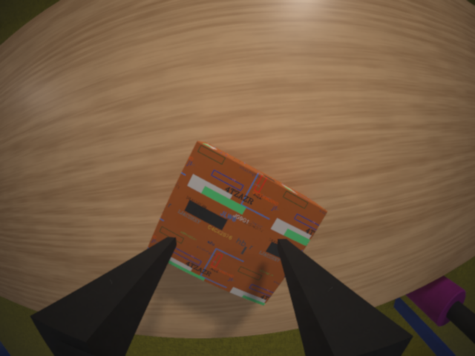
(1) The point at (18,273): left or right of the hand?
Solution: left
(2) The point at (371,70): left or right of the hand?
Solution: right
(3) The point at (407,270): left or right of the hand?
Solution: right
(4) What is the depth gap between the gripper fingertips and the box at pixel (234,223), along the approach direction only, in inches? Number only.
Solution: 0.8
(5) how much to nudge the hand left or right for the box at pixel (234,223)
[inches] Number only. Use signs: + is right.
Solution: 0.2
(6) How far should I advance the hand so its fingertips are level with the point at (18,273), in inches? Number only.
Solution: 2.5
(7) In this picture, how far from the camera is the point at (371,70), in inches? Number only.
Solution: 8.1
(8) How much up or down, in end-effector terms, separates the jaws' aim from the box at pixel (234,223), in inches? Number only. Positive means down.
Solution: -0.3
